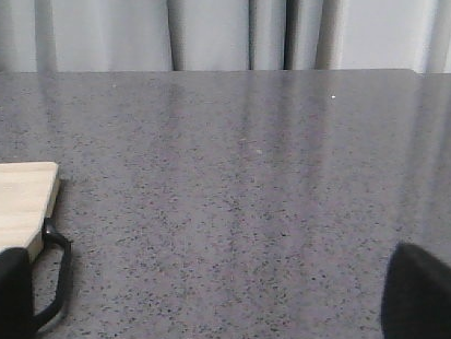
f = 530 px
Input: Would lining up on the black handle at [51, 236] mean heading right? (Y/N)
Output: N
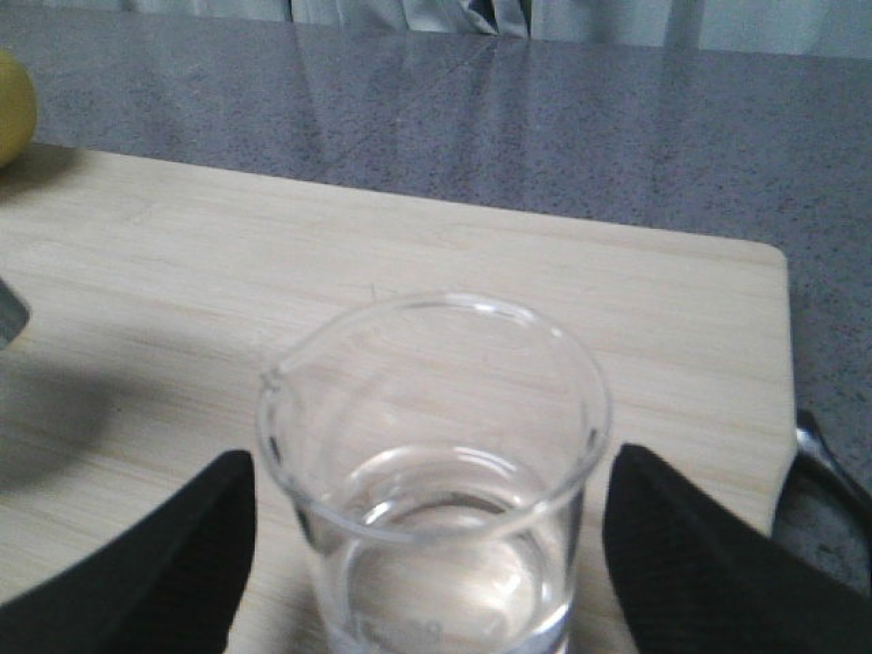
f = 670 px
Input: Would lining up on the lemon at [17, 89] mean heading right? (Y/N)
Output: N
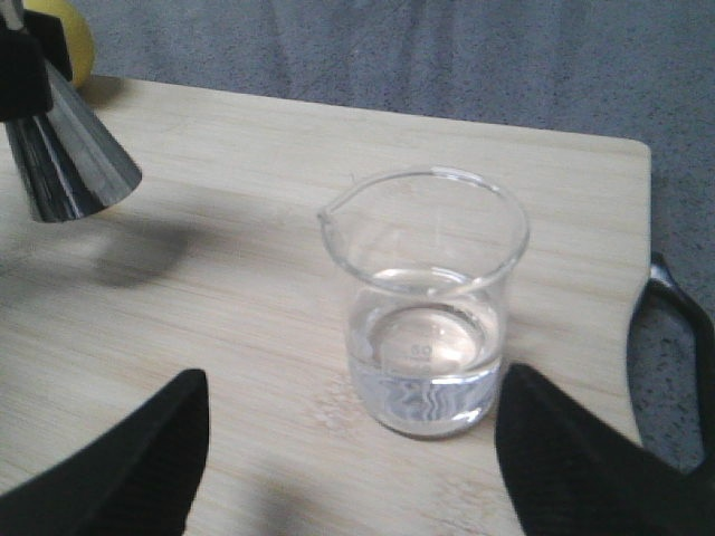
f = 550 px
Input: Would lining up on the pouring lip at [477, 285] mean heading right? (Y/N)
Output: Y
